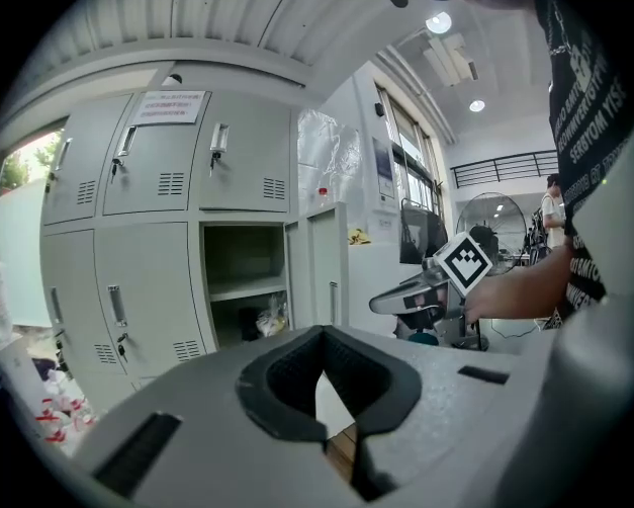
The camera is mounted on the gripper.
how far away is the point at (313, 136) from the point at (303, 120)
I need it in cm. 8.7 centimetres
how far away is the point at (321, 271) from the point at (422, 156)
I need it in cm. 464.9 centimetres
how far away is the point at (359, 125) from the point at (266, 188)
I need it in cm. 157.8 centimetres
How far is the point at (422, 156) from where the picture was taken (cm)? 309.0 centimetres
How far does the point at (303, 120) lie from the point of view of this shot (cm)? 56.3 centimetres
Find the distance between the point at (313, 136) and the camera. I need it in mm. 596 millimetres
